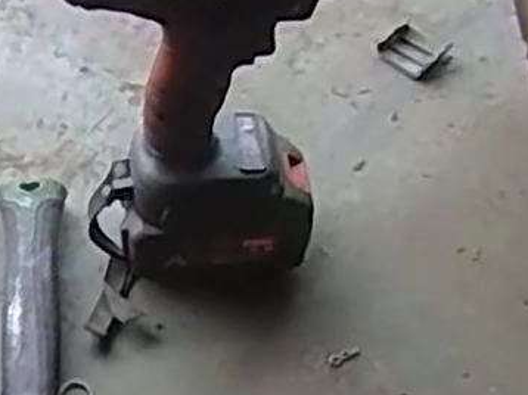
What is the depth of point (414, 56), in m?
0.764
